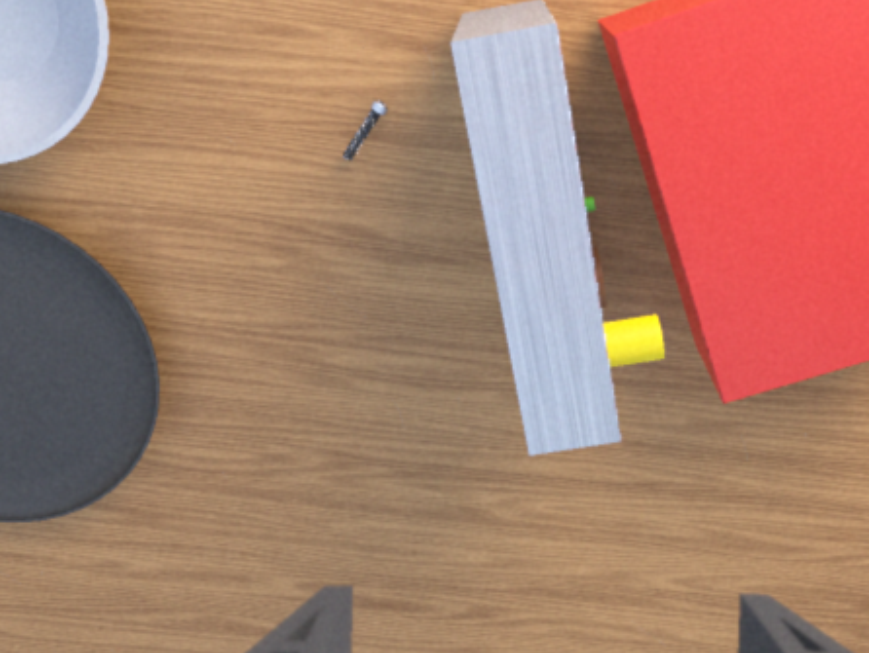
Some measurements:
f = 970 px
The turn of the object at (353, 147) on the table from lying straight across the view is 57 degrees.
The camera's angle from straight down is 23 degrees.
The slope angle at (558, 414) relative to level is 0 degrees.
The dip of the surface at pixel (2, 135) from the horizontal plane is 47 degrees.
